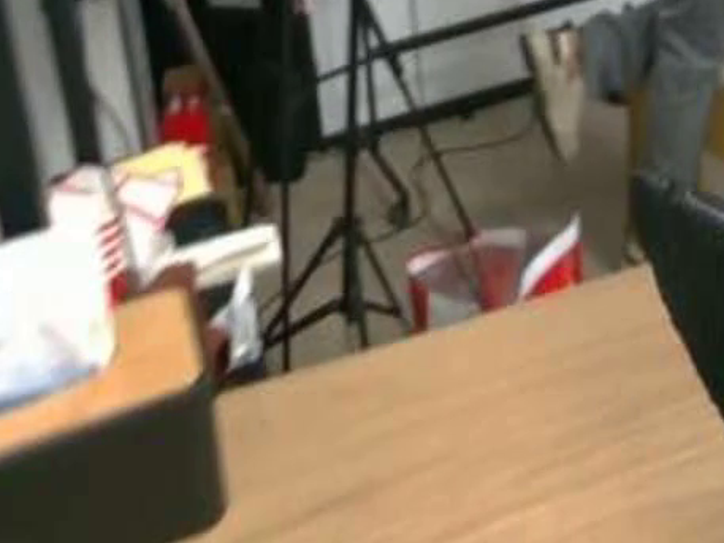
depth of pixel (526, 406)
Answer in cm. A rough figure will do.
It's roughly 52 cm from the lens.
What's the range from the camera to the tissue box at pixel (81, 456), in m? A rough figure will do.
Estimated at 0.42 m.
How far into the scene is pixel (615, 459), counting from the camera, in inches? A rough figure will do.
19 in or so.
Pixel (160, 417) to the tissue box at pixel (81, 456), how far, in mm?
It's about 46 mm.
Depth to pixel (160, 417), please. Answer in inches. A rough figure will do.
Somewhere near 17 in.
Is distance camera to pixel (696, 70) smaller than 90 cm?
no
